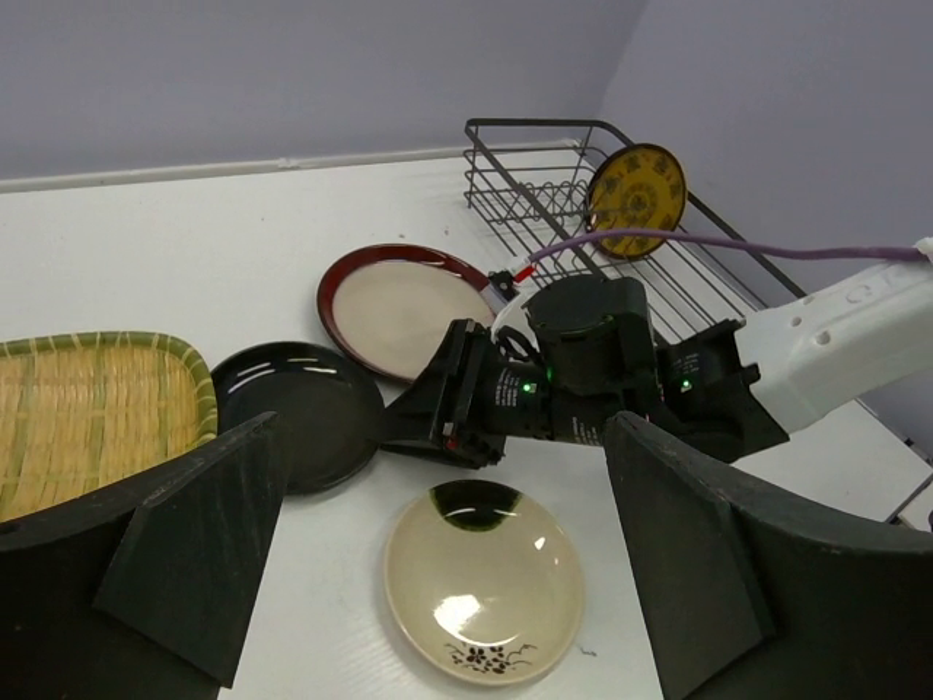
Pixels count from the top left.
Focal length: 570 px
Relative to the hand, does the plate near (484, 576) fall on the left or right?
Pretty sure it's right.
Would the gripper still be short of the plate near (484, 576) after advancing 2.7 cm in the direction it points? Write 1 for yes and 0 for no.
1
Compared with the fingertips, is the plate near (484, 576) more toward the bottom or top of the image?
The plate near (484, 576) is closer to the bottom edge than the fingertips.
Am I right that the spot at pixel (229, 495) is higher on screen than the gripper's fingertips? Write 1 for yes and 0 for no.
0.
